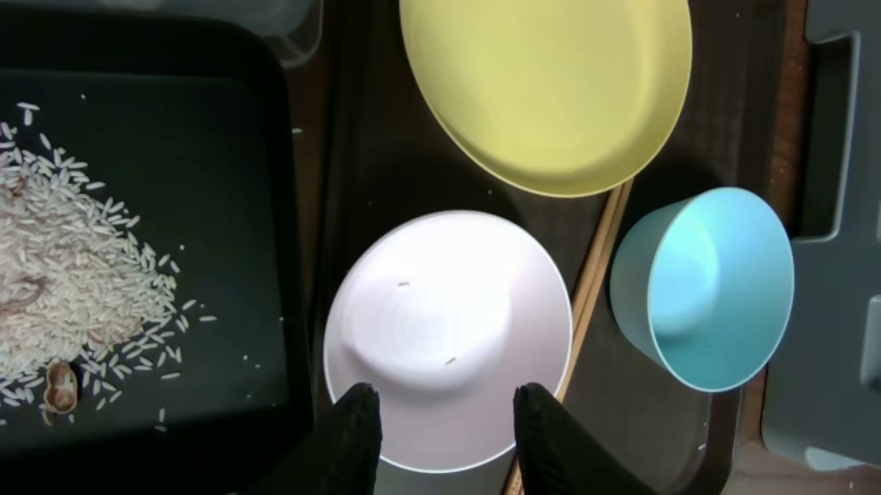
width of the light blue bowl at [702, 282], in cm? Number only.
11.3
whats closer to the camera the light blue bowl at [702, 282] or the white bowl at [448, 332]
white bowl
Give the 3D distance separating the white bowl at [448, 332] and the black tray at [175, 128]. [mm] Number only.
165
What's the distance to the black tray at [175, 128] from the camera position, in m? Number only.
0.198
